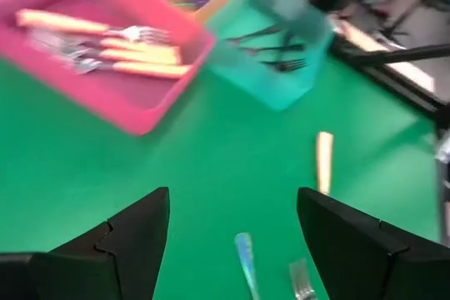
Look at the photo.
As seen from the camera, a string stretched from the gripper to the tan-handled fork at x=32, y=17 would run in which direction, left or right?
=> Left
Suppose the robot picks up the tan-handled fork at x=32, y=17, then the shiny iridescent blue fork at x=242, y=238. Which way does its hand move between the picks, left or right?
=> Right
